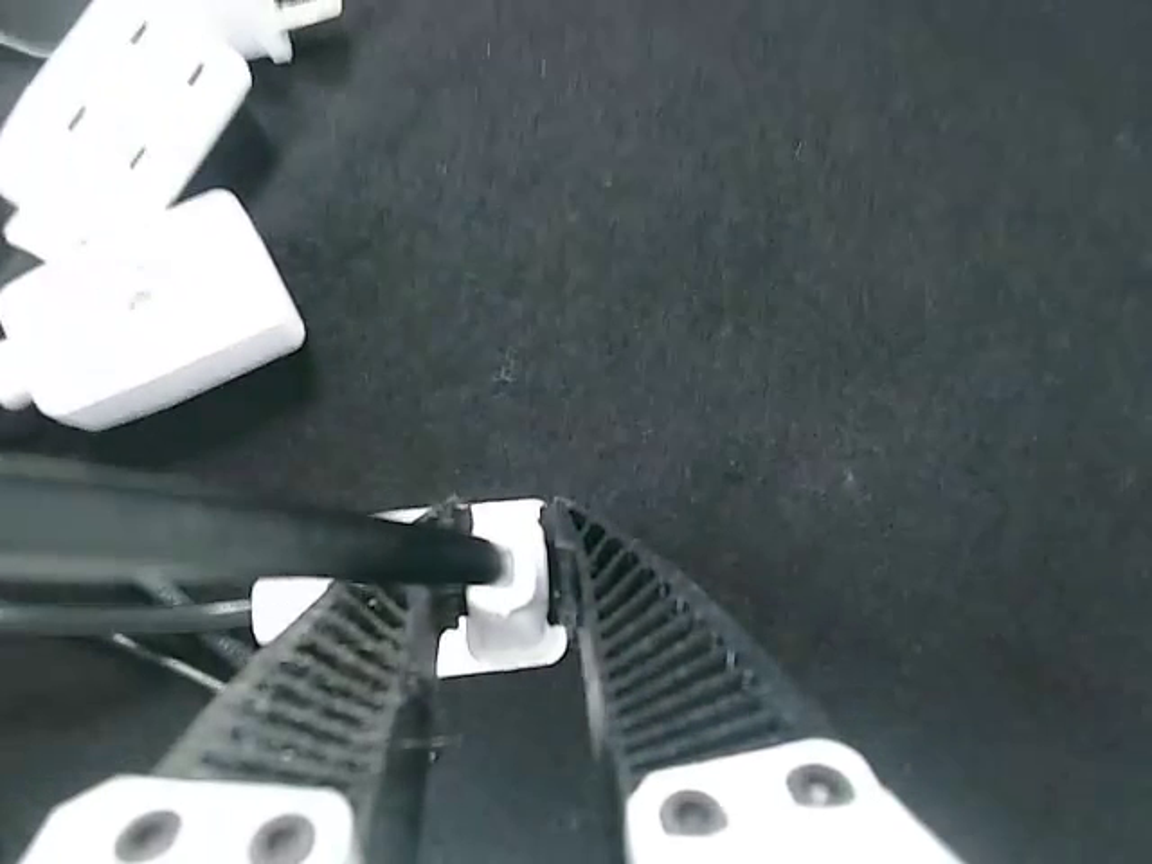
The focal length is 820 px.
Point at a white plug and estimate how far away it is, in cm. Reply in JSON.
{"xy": [157, 314], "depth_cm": 15.3}
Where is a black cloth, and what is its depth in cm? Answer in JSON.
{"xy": [774, 279], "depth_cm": 18.4}
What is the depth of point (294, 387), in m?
0.171
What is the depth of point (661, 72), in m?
0.194
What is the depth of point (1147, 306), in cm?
19.0
